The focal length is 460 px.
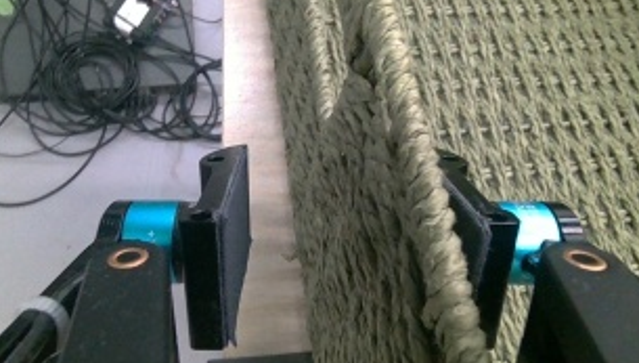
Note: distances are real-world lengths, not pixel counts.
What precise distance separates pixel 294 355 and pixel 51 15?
1015 mm

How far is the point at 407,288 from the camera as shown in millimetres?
84

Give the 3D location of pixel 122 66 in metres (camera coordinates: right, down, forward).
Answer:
(-0.426, -0.249, 0.952)

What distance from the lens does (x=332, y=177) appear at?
0.142 metres

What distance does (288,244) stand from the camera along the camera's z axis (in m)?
0.211

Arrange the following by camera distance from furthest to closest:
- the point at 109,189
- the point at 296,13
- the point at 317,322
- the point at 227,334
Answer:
the point at 109,189 > the point at 296,13 > the point at 317,322 > the point at 227,334

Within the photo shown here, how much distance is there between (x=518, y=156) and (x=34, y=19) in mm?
1058

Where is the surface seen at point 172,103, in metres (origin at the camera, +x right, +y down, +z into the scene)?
(-0.323, -0.170, 0.979)

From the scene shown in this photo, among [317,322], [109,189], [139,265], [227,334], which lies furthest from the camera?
[109,189]

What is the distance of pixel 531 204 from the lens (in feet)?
0.305

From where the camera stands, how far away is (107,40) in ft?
3.083

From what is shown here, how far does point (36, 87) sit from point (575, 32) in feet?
3.313

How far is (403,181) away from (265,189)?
144 millimetres

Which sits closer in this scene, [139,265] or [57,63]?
[139,265]

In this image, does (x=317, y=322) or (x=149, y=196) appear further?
(x=149, y=196)

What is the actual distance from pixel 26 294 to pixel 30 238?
4.34 inches

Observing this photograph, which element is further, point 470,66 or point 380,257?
point 470,66

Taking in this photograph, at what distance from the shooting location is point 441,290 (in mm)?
74

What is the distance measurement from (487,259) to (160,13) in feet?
3.482

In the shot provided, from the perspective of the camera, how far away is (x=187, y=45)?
101.0 centimetres

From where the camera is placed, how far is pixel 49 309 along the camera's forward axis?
2.70 inches

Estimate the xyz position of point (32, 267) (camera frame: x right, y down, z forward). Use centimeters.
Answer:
(-54.1, 16.2, 82.0)

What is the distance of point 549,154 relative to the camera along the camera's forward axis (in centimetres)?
22.6
